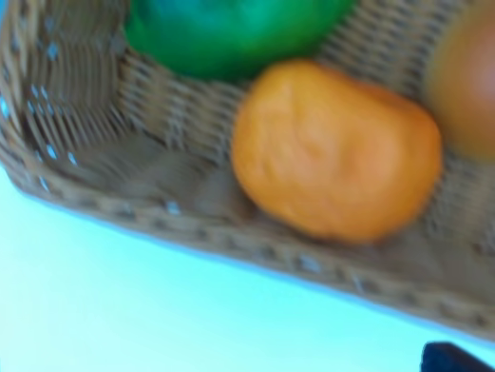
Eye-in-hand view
- Estimate the orange @ column 333, row 146's real width, not how big it looks in the image. Spell it out.
- Seven centimetres.
- The orange @ column 333, row 146 is how far from the camera? Spell it out.
- Nineteen centimetres.
